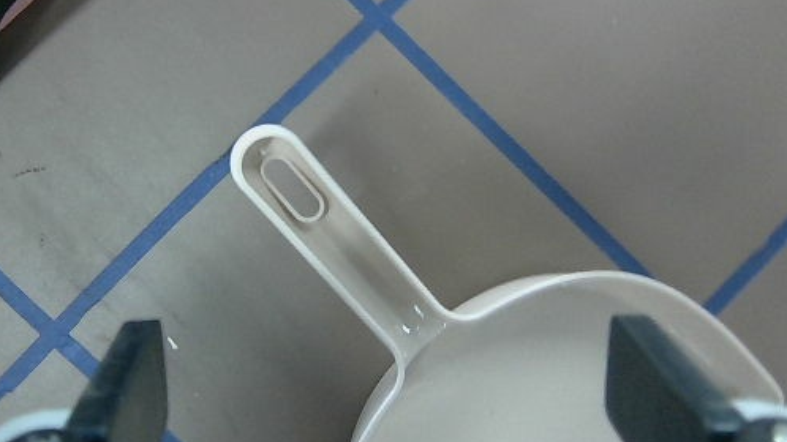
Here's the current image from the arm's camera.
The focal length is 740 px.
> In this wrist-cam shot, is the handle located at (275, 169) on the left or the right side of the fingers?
Left
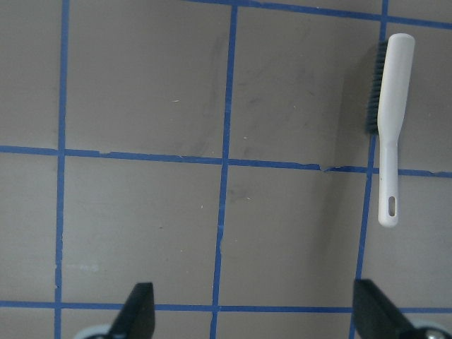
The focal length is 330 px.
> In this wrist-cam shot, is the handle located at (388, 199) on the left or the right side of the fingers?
Right
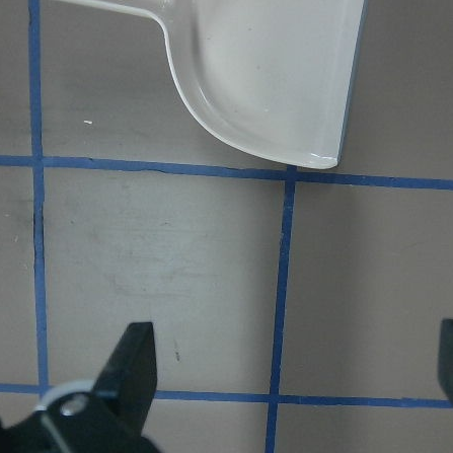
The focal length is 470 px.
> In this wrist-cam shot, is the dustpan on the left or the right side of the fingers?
Left
